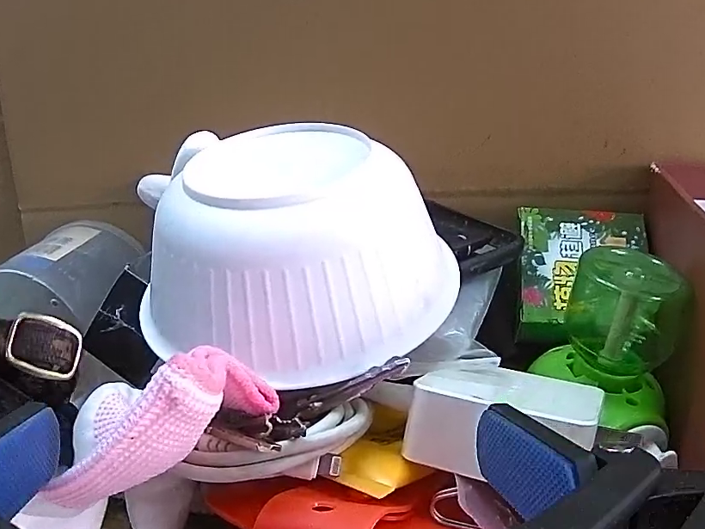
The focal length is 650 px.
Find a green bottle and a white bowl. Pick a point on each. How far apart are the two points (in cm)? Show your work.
Green bottle: pixel (624, 325), depth ≈ 20.6 cm
White bowl: pixel (297, 265), depth ≈ 18.6 cm
Gap across the image ≈ 12.0 cm
Depth gap = 20.6 − 18.6 = 2.0 cm
Total distance = √(gap across the image² + depth gap²) = √(12.0² + 2.0²) = 12.2 cm
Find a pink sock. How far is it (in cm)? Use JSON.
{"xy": [168, 428], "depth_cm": 15.4}
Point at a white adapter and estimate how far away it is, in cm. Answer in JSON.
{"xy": [447, 423], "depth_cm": 17.2}
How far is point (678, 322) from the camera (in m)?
0.199
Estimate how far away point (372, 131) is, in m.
0.302
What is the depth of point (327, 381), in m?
0.187
